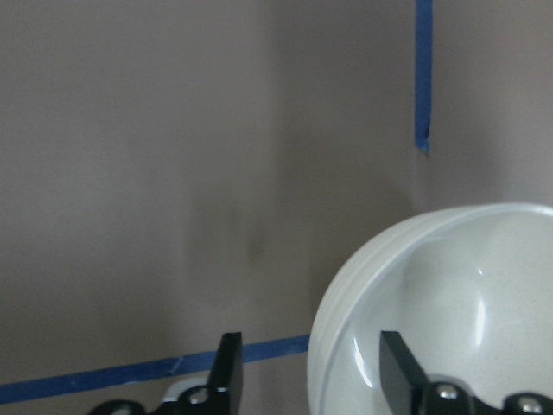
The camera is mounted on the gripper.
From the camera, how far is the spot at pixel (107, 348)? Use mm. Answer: 193 millimetres.
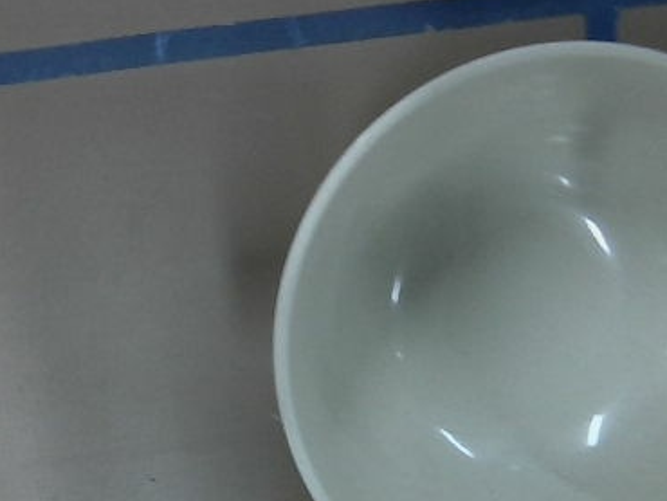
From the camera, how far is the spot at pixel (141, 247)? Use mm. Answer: 268 millimetres.
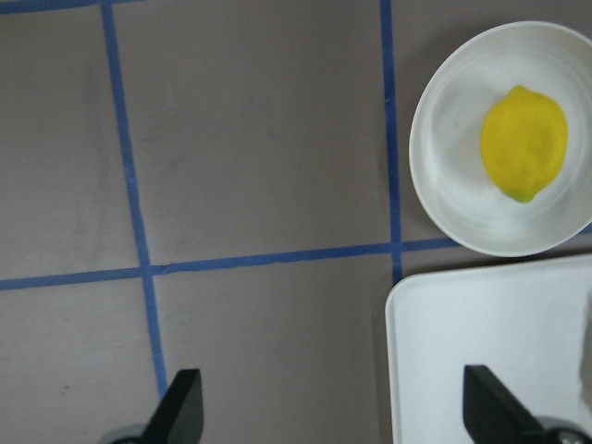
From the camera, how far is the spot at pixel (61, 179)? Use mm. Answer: 385 millimetres.
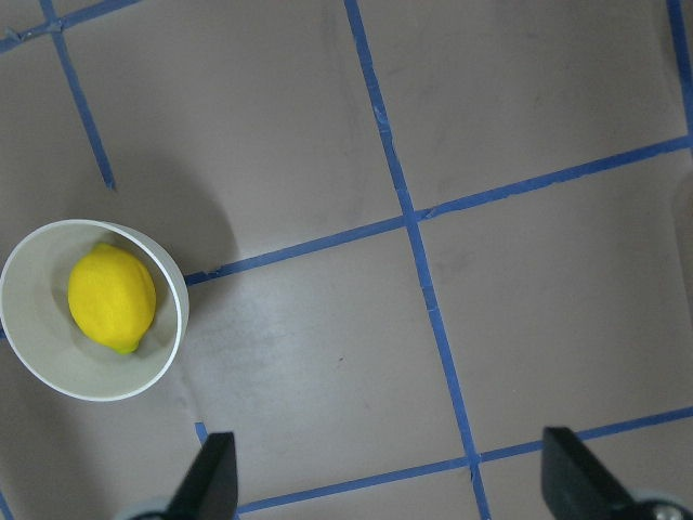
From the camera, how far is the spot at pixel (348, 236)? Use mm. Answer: 439 millimetres.
